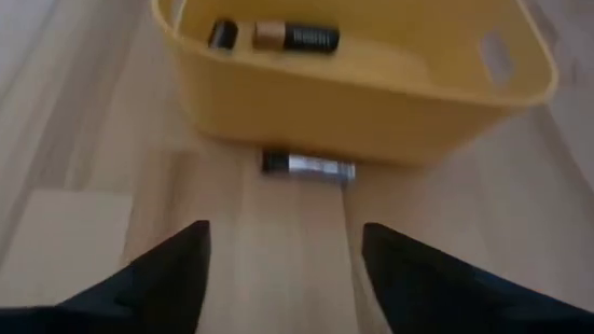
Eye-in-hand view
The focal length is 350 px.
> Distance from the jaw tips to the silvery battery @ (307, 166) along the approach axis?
About 6 centimeters, forward only.
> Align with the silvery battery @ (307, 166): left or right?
That's right.
